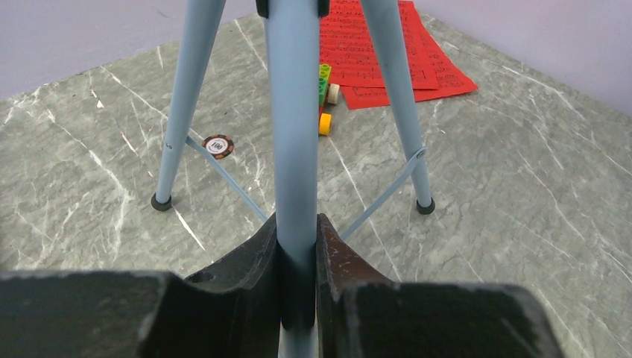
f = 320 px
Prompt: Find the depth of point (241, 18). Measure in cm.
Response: 60.1 cm

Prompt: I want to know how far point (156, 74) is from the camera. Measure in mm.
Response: 490 mm

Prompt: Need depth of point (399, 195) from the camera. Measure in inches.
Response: 14.8 in

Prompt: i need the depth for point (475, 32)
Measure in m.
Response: 0.623 m

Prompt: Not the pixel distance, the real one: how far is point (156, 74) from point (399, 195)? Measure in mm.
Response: 402 mm

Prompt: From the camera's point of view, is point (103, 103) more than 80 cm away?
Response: no

